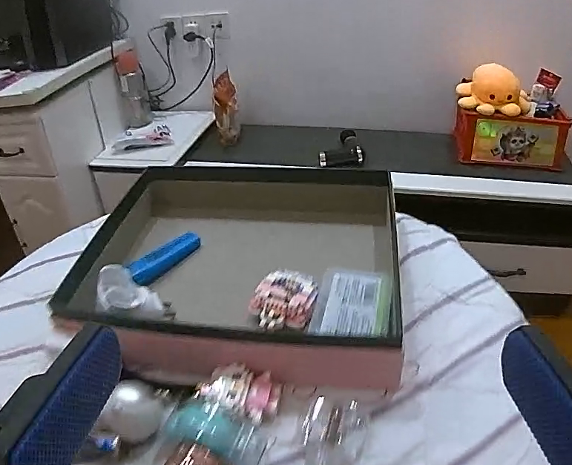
Measured in 3D, the distance from the point at (283, 208) to the red box seen at (512, 137) is 912 mm.
In this photo, of the red box seen at (512, 137) and the point at (284, 169), the more distant one is the red box seen at (512, 137).
The point at (488, 265) lies at roughly 1183 mm from the camera.
Between the point at (544, 0) and the point at (283, 208), the one that lies farther from the camera is the point at (544, 0).
Measured from the camera, the farther of the point at (113, 138) and the point at (392, 18) is the point at (113, 138).
The estimated depth of the point at (0, 117) from the camera is 1072 mm.
